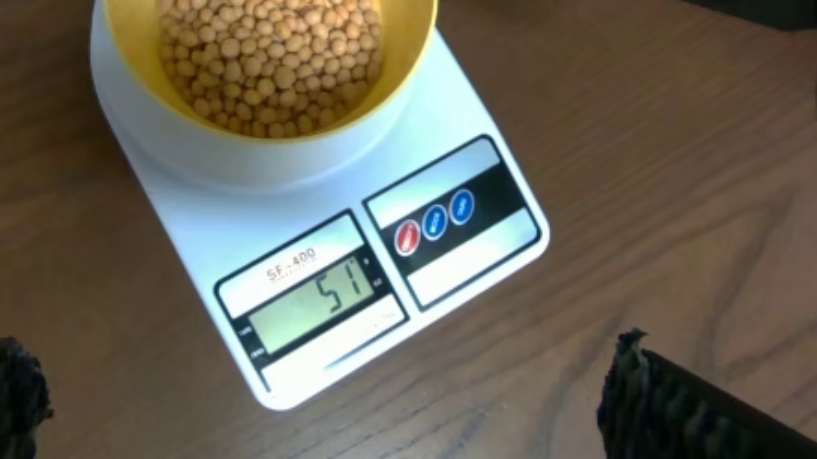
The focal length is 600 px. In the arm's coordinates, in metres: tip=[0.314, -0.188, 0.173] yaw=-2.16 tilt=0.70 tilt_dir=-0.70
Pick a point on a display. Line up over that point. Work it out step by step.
Display: pixel (314, 299)
Going straight down, the gripper lands at: (286, 343)
Offset right in the image ≈ 0.012 m
Offset up in the image ≈ 0.018 m
Image right, in the arm's axes = (cos(yaw), sin(yaw)) = (cos(-2.16), sin(-2.16)) = (-0.556, -0.831)
Image up, in the arm's axes = (-sin(yaw), cos(yaw)) = (0.831, -0.556)
Move = offset right * image right + offset up * image up = 0.012 * (-0.556, -0.831) + 0.018 * (0.831, -0.556) = (0.008, -0.020) m
Goal = tip + move = (0.314, -0.188) + (0.008, -0.020) = (0.322, -0.208) m
Distance to move = sqrt(0.008^2 + (-0.020)^2) = 0.022 m
Lined up already (within 0.02 m)? 0.022 >= 0.02, so no
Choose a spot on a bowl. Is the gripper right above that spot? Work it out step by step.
Bowl: pixel (414, 15)
Going straight down, the gripper lands at: (286, 343)
Offset right in the image ≈ 0.044 m
Offset up in the image ≈ 0.123 m
Image right, in the arm's axes = (cos(yaw), sin(yaw)) = (cos(-2.16), sin(-2.16)) = (-0.556, -0.831)
Image up, in the arm's axes = (-sin(yaw), cos(yaw)) = (0.831, -0.556)
Move = offset right * image right + offset up * image up = 0.044 * (-0.556, -0.831) + 0.123 * (0.831, -0.556) = (0.078, -0.105) m
Goal = tip + move = (0.314, -0.188) + (0.078, -0.105) = (0.392, -0.293) m
Distance to move = sqrt(0.078^2 + (-0.105)^2) = 0.131 m
Lined up (within 0.02 m)? 0.131 >= 0.02, so no
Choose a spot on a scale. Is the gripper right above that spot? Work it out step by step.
Scale: pixel (176, 216)
Going straight down, the gripper lands at: (286, 343)
Offset right in the image ≈ -0.047 m
Offset up in the image ≈ 0.050 m
Image right, in the arm's axes = (cos(yaw), sin(yaw)) = (cos(-2.16), sin(-2.16)) = (-0.556, -0.831)
Image up, in the arm's axes = (-sin(yaw), cos(yaw)) = (0.831, -0.556)
Move = offset right * image right + offset up * image up = -0.047 * (-0.556, -0.831) + 0.050 * (0.831, -0.556) = (0.068, 0.011) m
Goal = tip + move = (0.314, -0.188) + (0.068, 0.011) = (0.382, -0.177) m
Distance to move = sqrt(0.068^2 + 0.011^2) = 0.069 m
Lined up (within 0.02 m)? 0.069 >= 0.02, so no
